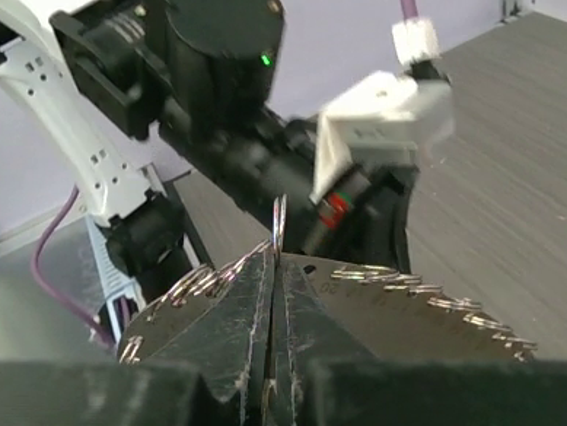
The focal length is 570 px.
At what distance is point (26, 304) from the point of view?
0.77 metres

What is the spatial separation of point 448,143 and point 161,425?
0.79 m

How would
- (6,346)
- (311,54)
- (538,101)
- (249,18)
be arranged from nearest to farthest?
(249,18) < (6,346) < (538,101) < (311,54)

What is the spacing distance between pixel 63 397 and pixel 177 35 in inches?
9.60

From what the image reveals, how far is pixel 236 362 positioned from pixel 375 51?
3.267 ft

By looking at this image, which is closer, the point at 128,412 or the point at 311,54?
the point at 128,412

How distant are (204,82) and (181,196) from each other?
60.9 centimetres

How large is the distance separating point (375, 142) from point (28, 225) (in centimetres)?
79.3

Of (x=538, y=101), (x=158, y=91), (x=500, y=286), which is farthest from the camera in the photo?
(x=538, y=101)

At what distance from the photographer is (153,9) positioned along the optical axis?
0.28 meters

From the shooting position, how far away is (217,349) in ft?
0.28

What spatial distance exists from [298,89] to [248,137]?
70.2cm

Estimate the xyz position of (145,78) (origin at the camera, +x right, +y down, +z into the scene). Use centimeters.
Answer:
(-7.8, -7.6, 32.1)

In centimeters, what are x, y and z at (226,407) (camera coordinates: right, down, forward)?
(-0.4, 1.5, 4.5)

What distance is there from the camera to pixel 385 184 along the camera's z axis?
0.29 metres

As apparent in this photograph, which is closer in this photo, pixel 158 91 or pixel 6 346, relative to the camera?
pixel 158 91

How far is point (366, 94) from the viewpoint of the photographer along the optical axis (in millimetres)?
253

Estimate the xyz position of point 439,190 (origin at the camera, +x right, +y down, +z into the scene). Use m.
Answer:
(0.196, -0.029, 0.717)

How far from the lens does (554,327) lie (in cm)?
53.4

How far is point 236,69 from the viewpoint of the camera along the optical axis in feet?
0.85

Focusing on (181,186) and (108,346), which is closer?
(108,346)

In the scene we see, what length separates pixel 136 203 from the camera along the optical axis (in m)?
0.61

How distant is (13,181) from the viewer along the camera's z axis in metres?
0.88
